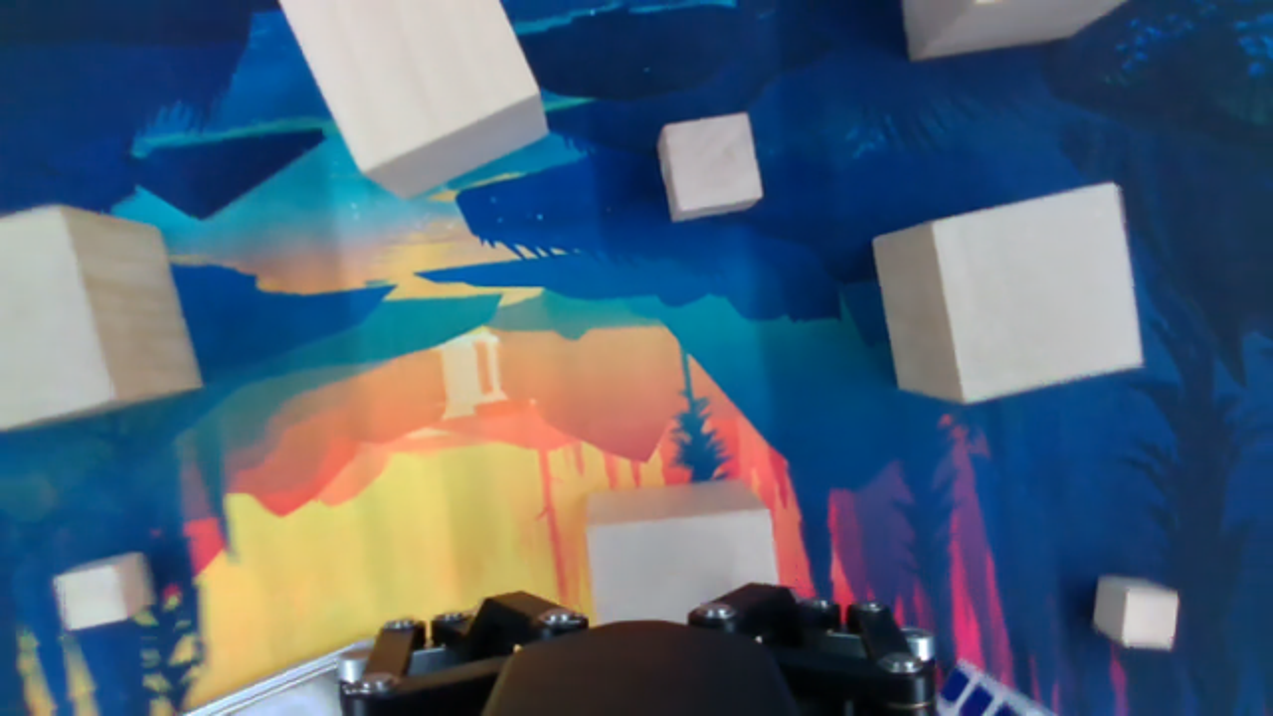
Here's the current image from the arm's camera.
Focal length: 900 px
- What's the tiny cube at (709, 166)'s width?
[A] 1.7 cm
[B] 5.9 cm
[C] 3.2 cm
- [C]
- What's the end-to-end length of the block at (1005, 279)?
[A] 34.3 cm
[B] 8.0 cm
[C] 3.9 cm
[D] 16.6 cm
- [B]
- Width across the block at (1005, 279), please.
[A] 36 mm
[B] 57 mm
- [B]
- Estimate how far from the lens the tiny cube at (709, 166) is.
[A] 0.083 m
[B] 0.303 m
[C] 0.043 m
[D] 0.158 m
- [B]
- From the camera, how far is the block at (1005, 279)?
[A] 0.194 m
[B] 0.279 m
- [B]
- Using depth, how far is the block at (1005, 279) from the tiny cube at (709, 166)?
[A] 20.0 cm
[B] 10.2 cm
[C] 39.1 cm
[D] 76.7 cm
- [B]
